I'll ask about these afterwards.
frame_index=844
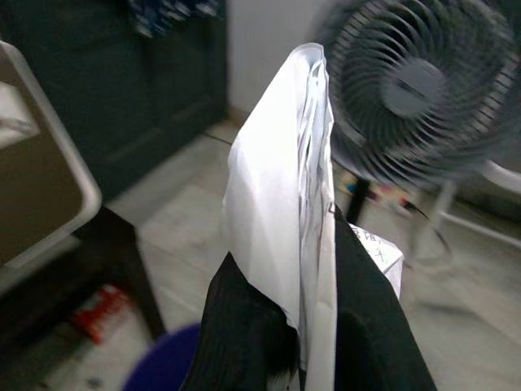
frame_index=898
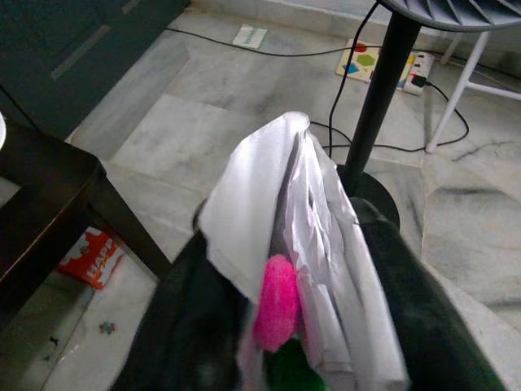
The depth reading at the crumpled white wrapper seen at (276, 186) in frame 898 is 72 millimetres.
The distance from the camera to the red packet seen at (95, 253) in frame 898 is 681 millimetres.
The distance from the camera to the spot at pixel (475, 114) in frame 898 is 961 millimetres.
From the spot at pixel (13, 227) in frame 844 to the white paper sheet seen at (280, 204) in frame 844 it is 385 millimetres.
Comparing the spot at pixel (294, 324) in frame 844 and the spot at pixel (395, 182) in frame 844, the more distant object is the spot at pixel (395, 182) in frame 844.
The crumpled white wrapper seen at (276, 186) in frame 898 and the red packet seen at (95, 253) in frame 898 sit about 710 millimetres from each other.
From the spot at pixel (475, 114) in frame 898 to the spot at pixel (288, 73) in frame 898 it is 567 millimetres.
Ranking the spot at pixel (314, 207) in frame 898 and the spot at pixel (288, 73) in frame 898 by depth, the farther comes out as the spot at pixel (288, 73) in frame 898.
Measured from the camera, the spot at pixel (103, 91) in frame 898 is 991 millimetres away.
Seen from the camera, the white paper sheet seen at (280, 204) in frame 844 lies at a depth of 63 millimetres.
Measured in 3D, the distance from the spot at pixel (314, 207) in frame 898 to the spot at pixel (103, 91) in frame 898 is 1078 millimetres.
